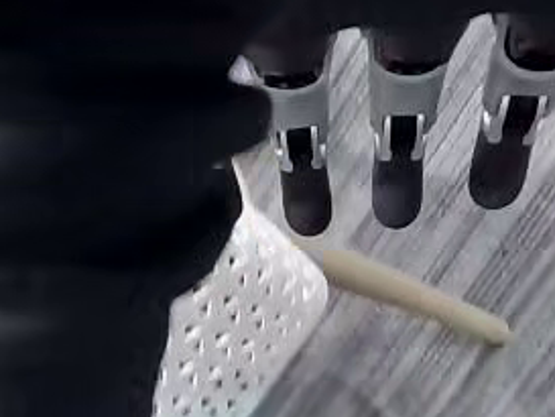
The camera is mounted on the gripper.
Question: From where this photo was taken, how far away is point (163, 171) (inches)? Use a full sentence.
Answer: Point (163, 171) appears at a camera distance of 2.3 inches.

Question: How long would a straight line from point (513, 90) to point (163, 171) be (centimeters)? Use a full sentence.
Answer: distance from point (513, 90) to point (163, 171) is roughly 11.4 centimeters

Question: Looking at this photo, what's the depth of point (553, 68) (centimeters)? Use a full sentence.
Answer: Seen from the camera, point (553, 68) lies at a depth of 14.1 centimeters.

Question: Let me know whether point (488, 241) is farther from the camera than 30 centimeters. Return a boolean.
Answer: true

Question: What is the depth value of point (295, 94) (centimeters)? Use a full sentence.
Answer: From the viewpoint of this photo, point (295, 94) is 15.7 centimeters away.

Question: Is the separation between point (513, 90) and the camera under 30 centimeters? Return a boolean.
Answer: true

